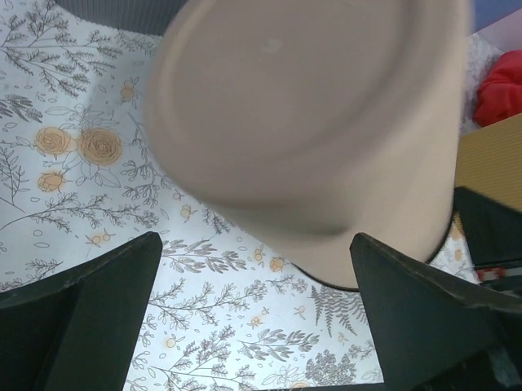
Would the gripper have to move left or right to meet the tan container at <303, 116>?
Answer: right
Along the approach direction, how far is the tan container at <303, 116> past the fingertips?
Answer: approx. 0.038 m
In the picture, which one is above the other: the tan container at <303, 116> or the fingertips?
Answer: the tan container at <303, 116>
